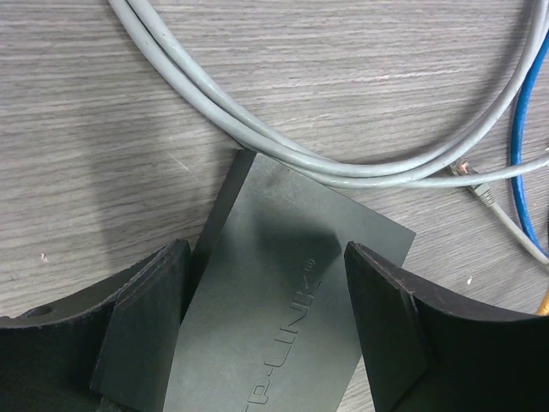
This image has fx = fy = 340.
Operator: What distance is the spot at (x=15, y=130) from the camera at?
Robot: About 12.0 centimetres
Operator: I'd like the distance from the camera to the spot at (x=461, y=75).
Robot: About 20.1 centimetres
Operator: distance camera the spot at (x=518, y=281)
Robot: About 26.5 centimetres
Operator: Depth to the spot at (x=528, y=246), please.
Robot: About 25.4 centimetres
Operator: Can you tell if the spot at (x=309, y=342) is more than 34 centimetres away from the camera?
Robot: No
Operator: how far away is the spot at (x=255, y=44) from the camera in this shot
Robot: About 14.9 centimetres
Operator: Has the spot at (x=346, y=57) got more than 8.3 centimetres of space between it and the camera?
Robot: Yes
